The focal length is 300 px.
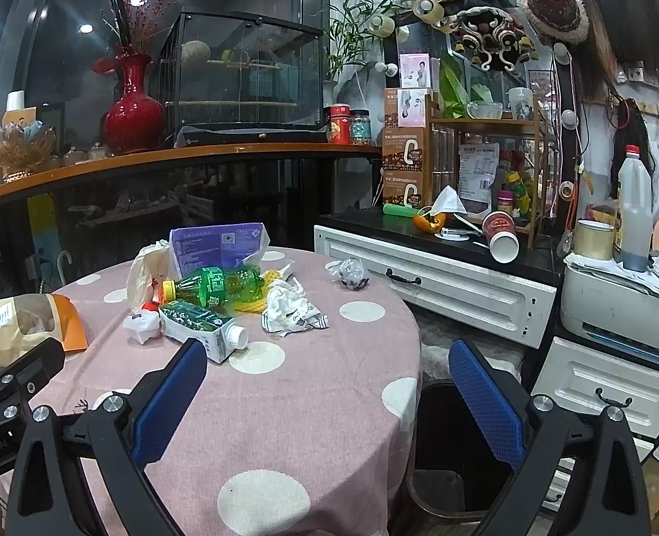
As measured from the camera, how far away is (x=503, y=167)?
751mm

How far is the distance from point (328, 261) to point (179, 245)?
1.154 feet

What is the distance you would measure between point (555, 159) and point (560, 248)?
35.0 cm

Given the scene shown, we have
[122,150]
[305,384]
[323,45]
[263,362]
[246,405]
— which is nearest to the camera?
[246,405]

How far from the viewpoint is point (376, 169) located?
1.20 metres

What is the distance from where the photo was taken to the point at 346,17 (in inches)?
40.33

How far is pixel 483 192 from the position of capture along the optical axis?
76.1 centimetres

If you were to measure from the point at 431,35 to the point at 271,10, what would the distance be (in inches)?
45.39

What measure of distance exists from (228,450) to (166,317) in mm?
212

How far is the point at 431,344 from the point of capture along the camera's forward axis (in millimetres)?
800

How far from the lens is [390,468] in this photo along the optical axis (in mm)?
257

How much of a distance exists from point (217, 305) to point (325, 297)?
185 millimetres

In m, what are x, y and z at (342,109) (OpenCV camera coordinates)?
(0.050, -0.606, 1.038)

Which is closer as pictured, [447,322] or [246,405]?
[246,405]

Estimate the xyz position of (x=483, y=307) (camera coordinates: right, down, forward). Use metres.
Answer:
(0.356, 0.093, 0.624)

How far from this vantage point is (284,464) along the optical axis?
212 mm

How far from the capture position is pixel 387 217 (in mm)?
997

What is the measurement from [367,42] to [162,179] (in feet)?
5.63

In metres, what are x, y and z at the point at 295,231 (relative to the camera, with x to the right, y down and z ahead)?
(-0.196, -0.214, 1.734)

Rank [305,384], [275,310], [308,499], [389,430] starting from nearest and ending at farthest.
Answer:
1. [308,499]
2. [389,430]
3. [305,384]
4. [275,310]

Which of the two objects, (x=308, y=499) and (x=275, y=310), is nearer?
(x=308, y=499)

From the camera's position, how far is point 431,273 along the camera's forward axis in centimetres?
72.1

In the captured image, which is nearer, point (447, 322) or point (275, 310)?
point (275, 310)
